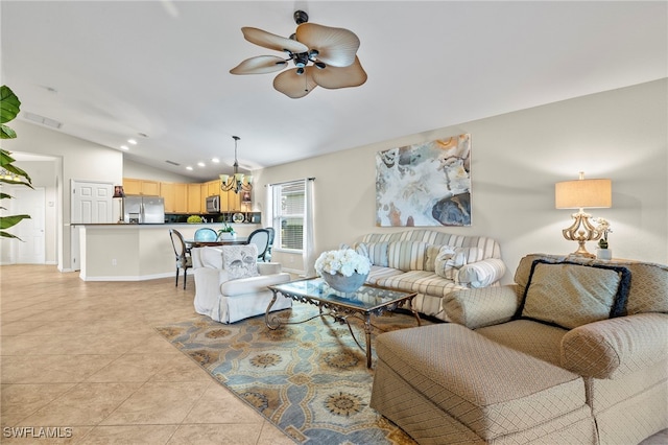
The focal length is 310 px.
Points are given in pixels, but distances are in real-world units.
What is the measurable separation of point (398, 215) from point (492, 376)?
10.9 feet

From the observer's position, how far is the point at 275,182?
22.4 ft

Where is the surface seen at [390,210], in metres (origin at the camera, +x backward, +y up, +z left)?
(-4.57, 0.18, -0.84)

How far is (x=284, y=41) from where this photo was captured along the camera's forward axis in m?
1.82

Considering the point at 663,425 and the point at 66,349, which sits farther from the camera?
the point at 66,349

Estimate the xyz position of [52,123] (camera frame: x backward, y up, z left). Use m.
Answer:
(-6.17, 1.97, 5.60)

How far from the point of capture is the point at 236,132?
5.14m

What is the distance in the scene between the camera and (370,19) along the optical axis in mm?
2428

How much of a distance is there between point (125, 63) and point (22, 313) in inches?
125

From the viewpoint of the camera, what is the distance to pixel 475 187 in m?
3.75

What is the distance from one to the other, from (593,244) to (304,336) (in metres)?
2.91

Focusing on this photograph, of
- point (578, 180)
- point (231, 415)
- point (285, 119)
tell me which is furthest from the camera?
point (285, 119)

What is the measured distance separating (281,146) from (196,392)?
4354 millimetres

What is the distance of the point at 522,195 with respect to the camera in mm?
3406

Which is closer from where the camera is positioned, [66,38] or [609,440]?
[609,440]

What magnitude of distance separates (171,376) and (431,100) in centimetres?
354

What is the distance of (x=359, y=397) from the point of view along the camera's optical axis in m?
1.86

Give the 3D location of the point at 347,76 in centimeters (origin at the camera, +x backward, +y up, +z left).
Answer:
(-219, 103, -9)

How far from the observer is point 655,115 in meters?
2.67

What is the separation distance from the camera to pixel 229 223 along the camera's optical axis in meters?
7.28

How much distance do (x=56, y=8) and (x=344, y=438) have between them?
166 inches

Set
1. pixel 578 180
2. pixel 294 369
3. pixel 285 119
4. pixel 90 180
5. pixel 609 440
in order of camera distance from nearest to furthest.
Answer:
pixel 609 440
pixel 294 369
pixel 578 180
pixel 285 119
pixel 90 180
